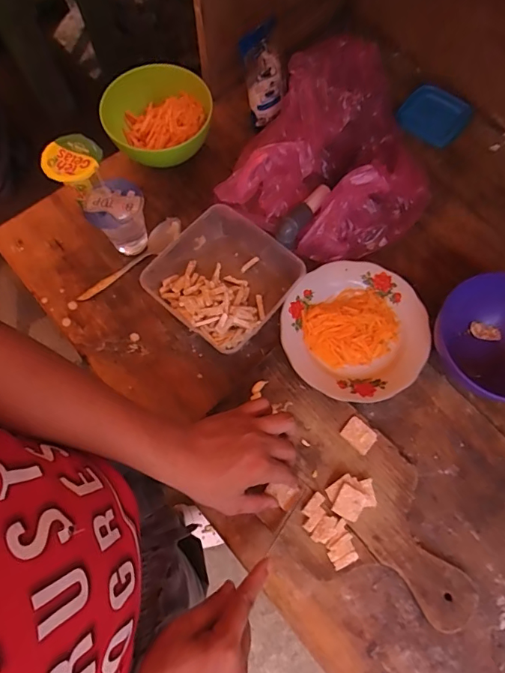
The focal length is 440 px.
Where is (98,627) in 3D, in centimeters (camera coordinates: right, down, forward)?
(-10.0, 19.0, 28.6)

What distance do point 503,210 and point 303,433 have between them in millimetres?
424

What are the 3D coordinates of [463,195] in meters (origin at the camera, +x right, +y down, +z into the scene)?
(0.298, -0.200, 0.621)

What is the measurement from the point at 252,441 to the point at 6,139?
1627 millimetres

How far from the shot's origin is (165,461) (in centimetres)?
41.2

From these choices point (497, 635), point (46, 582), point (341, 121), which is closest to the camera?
point (46, 582)

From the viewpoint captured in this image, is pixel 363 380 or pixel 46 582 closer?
pixel 46 582

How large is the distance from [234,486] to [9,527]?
0.217 meters

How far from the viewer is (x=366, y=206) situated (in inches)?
21.82

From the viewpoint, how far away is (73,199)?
62.7cm

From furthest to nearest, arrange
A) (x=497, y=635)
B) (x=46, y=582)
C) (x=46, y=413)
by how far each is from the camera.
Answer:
1. (x=497, y=635)
2. (x=46, y=413)
3. (x=46, y=582)

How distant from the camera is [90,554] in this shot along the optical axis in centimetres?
29.7

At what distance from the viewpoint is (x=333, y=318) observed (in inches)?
21.84

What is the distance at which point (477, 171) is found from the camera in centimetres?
63.9

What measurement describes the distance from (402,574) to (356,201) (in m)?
0.435

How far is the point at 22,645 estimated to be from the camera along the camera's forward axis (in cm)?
22.3

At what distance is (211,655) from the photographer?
36.9 cm

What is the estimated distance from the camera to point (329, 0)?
0.702m

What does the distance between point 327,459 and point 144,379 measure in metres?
0.246

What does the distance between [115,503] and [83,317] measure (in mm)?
287

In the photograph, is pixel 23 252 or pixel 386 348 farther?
pixel 23 252

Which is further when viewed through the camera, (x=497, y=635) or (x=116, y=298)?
(x=116, y=298)

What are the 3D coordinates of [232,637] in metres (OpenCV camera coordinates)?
(-0.017, 0.261, 0.382)
